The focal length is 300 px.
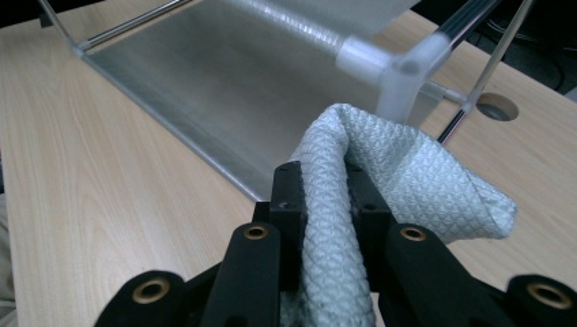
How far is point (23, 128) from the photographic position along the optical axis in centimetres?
35.2

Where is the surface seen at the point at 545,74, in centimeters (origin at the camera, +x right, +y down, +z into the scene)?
(117.4, -40.8, 134.5)

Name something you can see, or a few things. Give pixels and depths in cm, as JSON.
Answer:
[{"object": "cloth", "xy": [381, 179], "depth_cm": 12.5}]

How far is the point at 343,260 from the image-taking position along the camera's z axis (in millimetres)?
69

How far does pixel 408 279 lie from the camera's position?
0.186ft

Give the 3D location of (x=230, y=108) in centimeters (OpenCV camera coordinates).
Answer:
(-7.0, -6.7, 36.0)

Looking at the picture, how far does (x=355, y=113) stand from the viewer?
0.117 m

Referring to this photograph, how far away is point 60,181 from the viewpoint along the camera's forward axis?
0.307 meters

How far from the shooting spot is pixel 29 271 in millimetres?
254

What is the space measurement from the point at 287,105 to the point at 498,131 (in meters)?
0.240

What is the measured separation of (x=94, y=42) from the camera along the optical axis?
0.445 metres

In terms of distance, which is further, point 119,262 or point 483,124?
point 483,124

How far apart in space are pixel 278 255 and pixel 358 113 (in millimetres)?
74

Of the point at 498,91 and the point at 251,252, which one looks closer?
the point at 251,252

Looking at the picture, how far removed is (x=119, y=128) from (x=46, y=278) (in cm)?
16.9

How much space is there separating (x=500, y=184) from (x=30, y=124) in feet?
1.733

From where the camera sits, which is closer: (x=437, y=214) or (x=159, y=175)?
(x=437, y=214)

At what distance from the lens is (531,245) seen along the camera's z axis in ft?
0.829
